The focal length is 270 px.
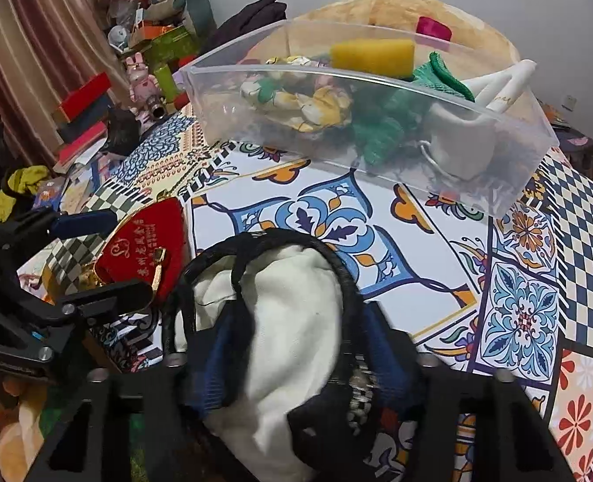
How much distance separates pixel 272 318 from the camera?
4.33 inches

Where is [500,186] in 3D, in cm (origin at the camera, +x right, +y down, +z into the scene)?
(12.3, -3.3, 12.8)

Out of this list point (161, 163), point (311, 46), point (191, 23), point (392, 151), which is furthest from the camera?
point (191, 23)

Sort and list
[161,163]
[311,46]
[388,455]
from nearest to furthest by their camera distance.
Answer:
[388,455], [161,163], [311,46]

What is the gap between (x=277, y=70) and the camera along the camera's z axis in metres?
0.140

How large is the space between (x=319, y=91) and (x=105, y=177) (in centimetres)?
72.2

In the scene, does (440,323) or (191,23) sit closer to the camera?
(440,323)

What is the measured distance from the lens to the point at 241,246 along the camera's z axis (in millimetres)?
126

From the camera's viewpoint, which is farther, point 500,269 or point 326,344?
point 500,269

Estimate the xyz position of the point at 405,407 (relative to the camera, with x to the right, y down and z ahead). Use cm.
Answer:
(3.1, 4.8, 6.3)

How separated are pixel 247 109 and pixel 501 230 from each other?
0.647ft

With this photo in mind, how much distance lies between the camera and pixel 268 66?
0.463ft

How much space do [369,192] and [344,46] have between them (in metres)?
0.108

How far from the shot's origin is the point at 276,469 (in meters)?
0.084

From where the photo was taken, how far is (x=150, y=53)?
1.112 m

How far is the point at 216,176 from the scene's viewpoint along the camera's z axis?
201mm

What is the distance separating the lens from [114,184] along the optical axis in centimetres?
22.1

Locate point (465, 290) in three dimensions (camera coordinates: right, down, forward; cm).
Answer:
(9.3, 2.7, 12.6)

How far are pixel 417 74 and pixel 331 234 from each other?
12.9 centimetres

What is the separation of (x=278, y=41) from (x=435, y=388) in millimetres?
322

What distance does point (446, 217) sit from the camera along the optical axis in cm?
15.5

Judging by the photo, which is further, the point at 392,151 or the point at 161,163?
the point at 161,163

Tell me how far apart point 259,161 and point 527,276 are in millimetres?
209
